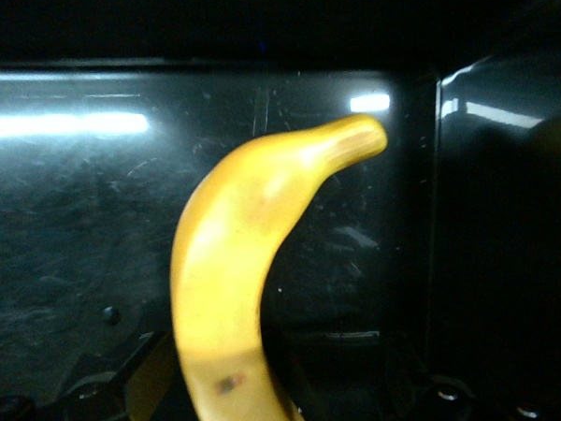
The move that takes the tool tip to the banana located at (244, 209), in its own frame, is 1 cm left, 7 cm up and 4 cm back.
